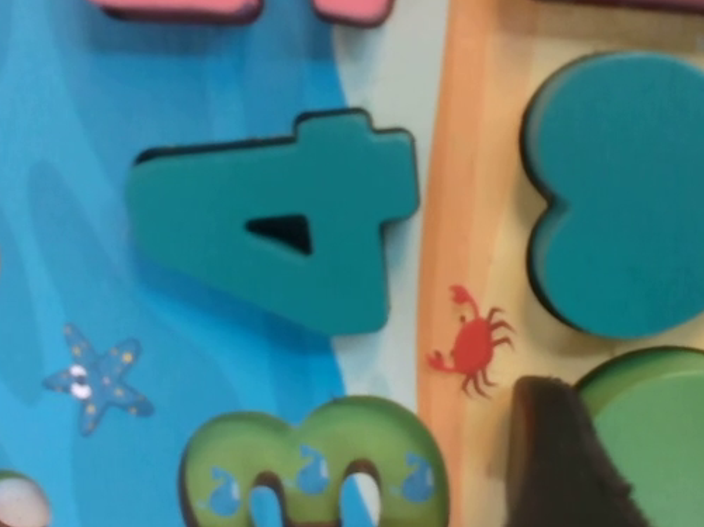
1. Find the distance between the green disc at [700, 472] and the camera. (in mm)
116
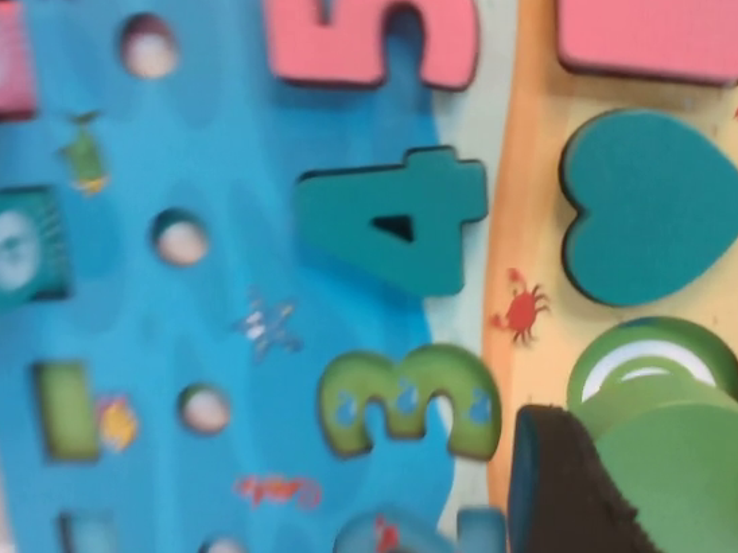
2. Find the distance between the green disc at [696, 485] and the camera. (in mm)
116
